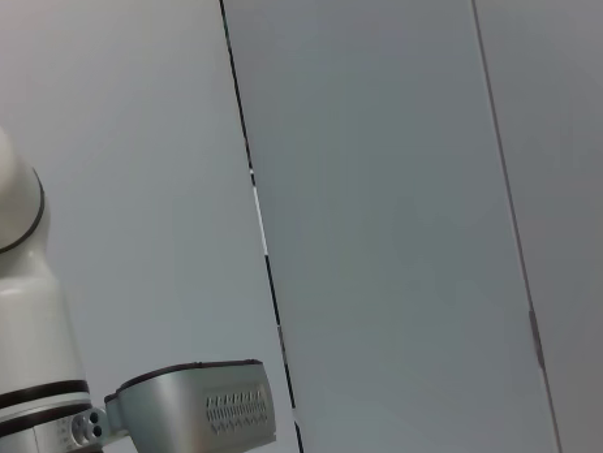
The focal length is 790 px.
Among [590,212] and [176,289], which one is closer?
[590,212]

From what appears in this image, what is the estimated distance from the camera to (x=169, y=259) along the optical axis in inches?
37.12

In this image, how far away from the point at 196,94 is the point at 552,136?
50.8 centimetres

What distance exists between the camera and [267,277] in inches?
39.21

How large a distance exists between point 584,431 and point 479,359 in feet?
0.38

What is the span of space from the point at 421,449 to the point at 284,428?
0.768ft

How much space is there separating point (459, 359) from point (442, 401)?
0.171ft

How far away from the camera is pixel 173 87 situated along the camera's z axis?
0.98 m

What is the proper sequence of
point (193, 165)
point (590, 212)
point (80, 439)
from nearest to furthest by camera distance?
point (80, 439) < point (590, 212) < point (193, 165)

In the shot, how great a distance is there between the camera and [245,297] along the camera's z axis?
978 mm

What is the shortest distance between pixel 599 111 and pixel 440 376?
29.8 cm

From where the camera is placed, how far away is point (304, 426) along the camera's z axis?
0.97m

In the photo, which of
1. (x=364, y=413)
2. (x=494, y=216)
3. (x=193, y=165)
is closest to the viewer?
(x=494, y=216)

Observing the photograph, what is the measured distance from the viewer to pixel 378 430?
843mm

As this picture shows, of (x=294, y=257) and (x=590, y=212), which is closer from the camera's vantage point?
(x=590, y=212)

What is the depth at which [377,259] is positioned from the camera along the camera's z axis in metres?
0.82

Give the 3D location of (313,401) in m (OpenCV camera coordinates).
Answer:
(0.014, 0.212, 0.947)

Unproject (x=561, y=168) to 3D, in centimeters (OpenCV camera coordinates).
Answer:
(20.2, -4.5, 61.5)

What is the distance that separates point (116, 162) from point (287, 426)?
15.11 inches

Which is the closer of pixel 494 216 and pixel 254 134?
pixel 494 216

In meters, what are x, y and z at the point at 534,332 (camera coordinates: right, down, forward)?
(0.194, 0.088, 0.654)

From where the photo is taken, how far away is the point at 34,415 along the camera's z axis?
1.144 ft

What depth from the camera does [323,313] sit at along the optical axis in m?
0.91
